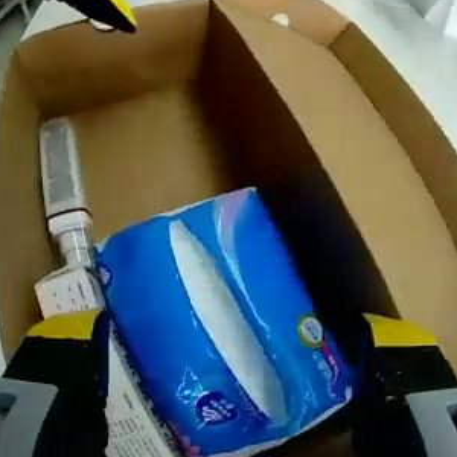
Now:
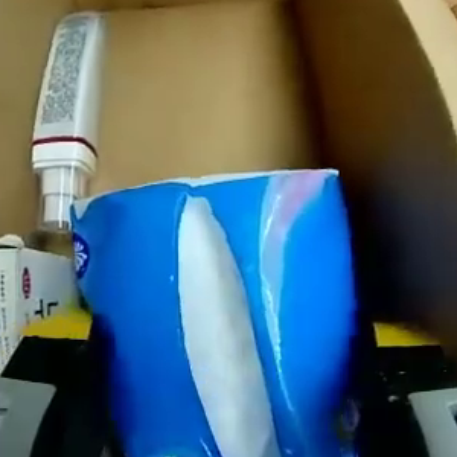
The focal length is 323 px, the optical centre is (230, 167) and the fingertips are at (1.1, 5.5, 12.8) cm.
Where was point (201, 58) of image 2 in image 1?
[147, 135]
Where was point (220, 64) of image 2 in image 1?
[161, 137]
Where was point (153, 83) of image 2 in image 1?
[118, 160]
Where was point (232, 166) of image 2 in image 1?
[189, 199]
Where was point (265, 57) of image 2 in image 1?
[192, 124]
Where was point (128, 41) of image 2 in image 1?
[91, 132]
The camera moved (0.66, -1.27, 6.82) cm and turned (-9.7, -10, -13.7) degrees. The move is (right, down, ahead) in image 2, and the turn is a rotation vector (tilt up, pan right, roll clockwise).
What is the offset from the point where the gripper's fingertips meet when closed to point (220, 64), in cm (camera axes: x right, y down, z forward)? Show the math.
Same point in image 1: (161, 137)
Lens distortion: small
With the camera's turn undone = (161, 137) rotated by (9.7, 10, 13.7) degrees = (232, 73)
Shift in x = 232 - 220 = 12 px
Pixels from centre = 232 - 230 = 2 px
Depth = (focal length * move right - pixels from centre * move ahead) / shift = (323 * 0.66 - 2 * 6.82) / 12 = (213.18 - 13.64) / 12 = 199.54 / 12 = 16.6 cm
Right of the camera: about -0.6 cm
Down from the camera: about -5.5 cm
Offset = (right, down, depth) - fingertips = (-0.6, -5.5, 16.6) - (1.1, 5.5, 12.8) = (-1.7, -11.0, 3.8) cm
Between the fingers? no
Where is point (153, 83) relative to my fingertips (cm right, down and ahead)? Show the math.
Same point in image 1: (118, 160)
Lens distortion: too large to triangulate
Depth: about 16.5 cm
Right of the camera: about -4.1 cm
Down from the camera: about -4.5 cm
Offset = (right, down, depth) - fingertips = (-4.1, -4.5, 16.5) - (1.1, 5.5, 12.8) = (-5.2, -10.0, 3.7) cm
Between the fingers? no
